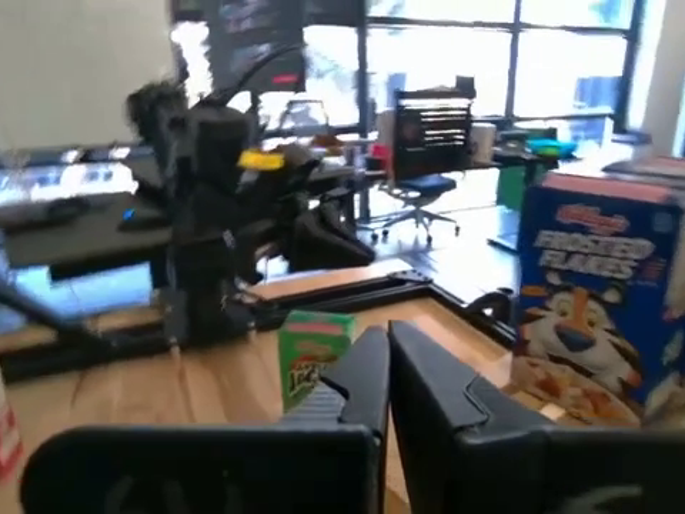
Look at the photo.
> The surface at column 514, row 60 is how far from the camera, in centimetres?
433.7 cm
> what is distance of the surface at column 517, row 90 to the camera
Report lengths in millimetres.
4446 mm
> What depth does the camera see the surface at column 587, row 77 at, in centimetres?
468.5 cm
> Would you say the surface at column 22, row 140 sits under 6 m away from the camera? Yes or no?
yes
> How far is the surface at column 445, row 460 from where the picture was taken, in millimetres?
62 mm
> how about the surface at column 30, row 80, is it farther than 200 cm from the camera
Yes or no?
yes
